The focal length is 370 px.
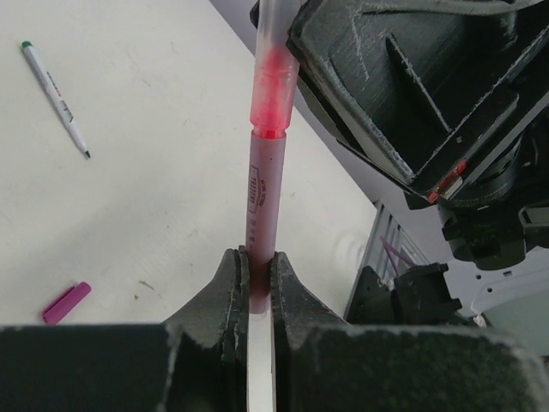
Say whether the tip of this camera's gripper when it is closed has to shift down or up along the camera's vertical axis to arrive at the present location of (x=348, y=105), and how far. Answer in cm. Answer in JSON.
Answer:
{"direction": "up", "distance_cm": 5.1}

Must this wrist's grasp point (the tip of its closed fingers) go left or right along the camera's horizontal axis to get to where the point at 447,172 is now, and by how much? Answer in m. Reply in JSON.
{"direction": "right", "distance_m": 0.071}

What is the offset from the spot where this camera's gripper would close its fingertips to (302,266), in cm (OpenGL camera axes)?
(4.3, -6.5, -37.1)

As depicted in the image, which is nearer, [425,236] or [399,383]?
[399,383]

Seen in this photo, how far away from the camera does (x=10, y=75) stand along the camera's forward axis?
0.346m

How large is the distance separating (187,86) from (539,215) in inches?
17.38

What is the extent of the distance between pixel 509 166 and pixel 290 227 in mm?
356

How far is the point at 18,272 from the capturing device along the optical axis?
27.9 cm

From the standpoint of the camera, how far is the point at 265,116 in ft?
0.345

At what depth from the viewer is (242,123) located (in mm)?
575

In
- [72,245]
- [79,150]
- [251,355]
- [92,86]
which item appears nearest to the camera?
[251,355]

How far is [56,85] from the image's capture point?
1.234ft

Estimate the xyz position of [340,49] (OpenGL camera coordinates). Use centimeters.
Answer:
(1.8, 4.4, -10.4)

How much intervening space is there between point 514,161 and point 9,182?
0.368m

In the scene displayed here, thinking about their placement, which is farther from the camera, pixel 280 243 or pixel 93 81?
pixel 280 243

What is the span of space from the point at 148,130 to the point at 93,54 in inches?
4.27

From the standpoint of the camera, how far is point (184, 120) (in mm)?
488

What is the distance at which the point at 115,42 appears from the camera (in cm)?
46.2

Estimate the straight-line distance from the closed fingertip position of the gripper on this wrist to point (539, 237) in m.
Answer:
0.216

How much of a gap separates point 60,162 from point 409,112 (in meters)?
0.323

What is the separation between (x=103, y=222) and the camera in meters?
0.345

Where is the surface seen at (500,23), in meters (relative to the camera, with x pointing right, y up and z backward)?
(0.077, 0.062, -0.127)

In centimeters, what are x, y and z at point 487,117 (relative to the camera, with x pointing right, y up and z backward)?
(8.0, 3.3, -14.1)

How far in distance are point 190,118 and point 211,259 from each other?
19.8 cm

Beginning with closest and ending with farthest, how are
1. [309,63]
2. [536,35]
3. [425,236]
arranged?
1. [309,63]
2. [536,35]
3. [425,236]

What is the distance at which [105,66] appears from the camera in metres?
0.434
